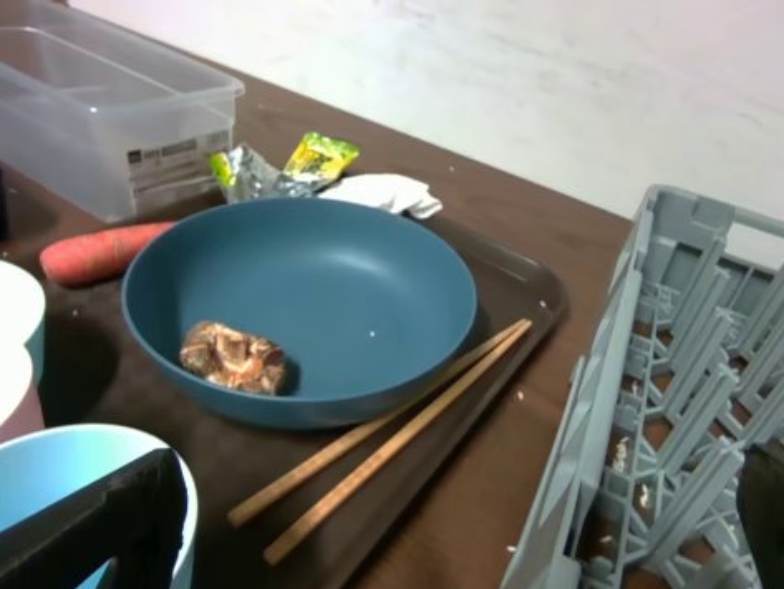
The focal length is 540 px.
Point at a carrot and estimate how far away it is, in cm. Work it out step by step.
Position in the image: (85, 257)
Endpoints: (103, 231), (114, 274)
Apparent size = √((114 - 103)² + (274 - 231)²) = 44 px
Actual size ≈ 2.9 cm
Depth = focal length · actual size / apparent size = 540 · 2.9 / 44 = 35.6 cm
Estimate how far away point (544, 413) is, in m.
0.34
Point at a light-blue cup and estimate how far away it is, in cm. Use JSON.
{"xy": [37, 467], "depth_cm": 17.0}
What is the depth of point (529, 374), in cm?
36.9
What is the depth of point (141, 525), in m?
0.08
